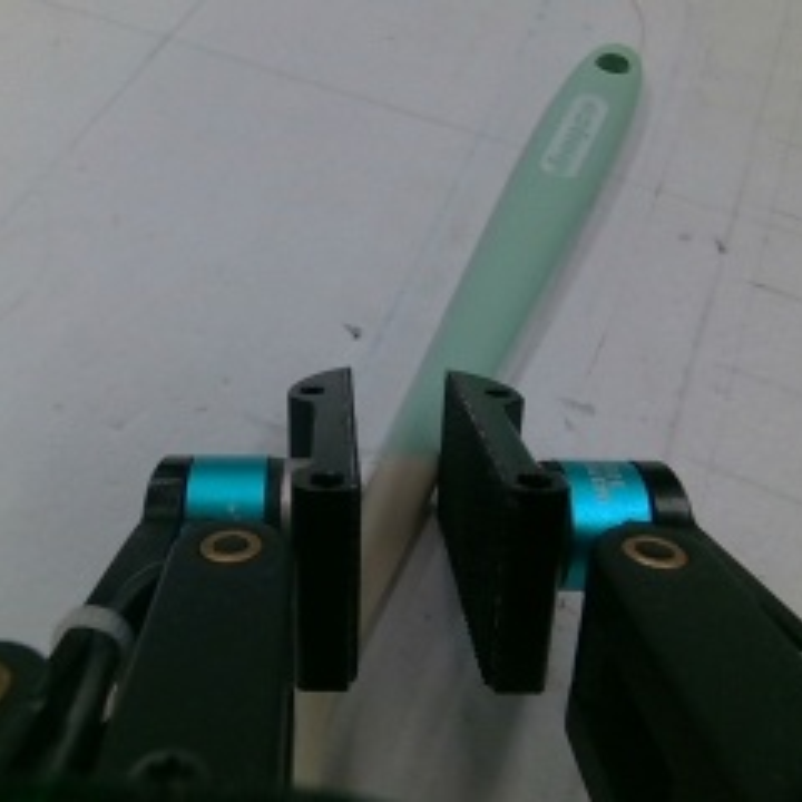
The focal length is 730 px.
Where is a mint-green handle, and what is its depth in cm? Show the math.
Location: (579, 131)
Edge pixels: (483, 239), (551, 273)
Size in the image = sqrt((551 - 483)**2 + (273 - 239)**2) = 76 px
True size ~ 1.4 cm
Distance from the camera = focal length * true size / size in the image = 730 * 1.4 / 76 = 13.4 cm
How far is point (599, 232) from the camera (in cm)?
13.3
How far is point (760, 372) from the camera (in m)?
0.12
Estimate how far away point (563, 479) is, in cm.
7.1
